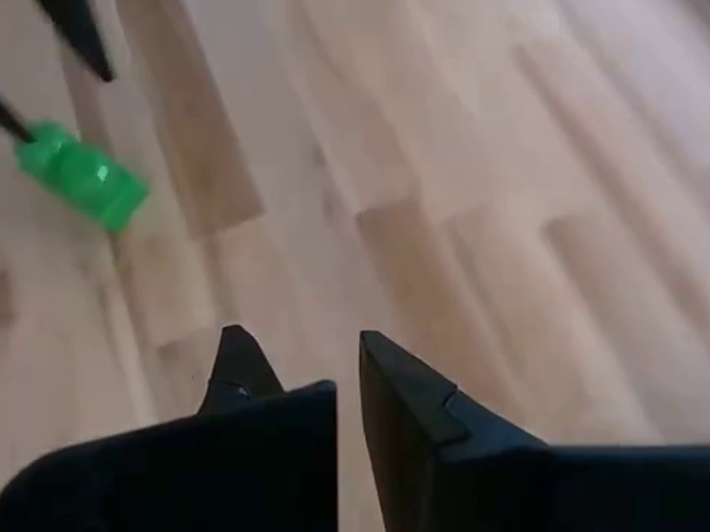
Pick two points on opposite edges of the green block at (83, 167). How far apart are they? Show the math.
Actual span ≈ 2.9 cm
Opposite edges: (63, 197), (96, 150)
Apparent span = √((96 - 63)² + (197 - 150)²) = 57 px
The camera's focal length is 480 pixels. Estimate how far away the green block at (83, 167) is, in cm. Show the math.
Depth = focal length × actual span / apparent span = 480 × 2.9 / 57 = 24.4 cm
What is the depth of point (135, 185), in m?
0.263
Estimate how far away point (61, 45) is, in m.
0.312
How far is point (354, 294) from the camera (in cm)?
25.3
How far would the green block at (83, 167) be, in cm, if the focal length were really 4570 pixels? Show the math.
Depth = focal length × actual span / apparent span = 4570 × 2.9 / 57 = 232.5 cm
